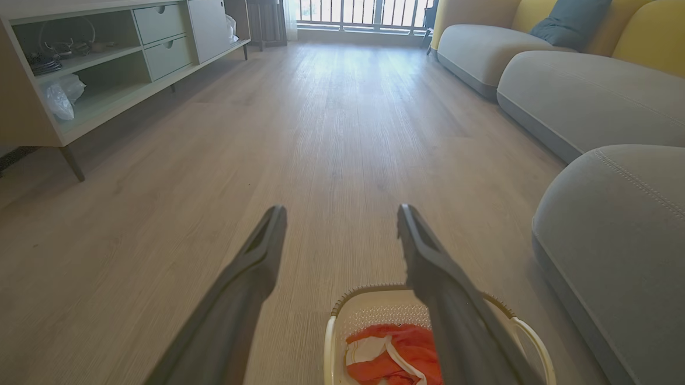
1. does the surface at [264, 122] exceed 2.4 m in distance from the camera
nope
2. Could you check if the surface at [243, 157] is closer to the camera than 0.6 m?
nope
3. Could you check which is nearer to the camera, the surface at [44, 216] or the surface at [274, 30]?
the surface at [44, 216]
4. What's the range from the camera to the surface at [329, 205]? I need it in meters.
0.902 m
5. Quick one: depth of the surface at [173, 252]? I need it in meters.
0.744 m
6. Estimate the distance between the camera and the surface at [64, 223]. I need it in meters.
0.817 m
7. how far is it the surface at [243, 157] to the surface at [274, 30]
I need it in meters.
2.334 m
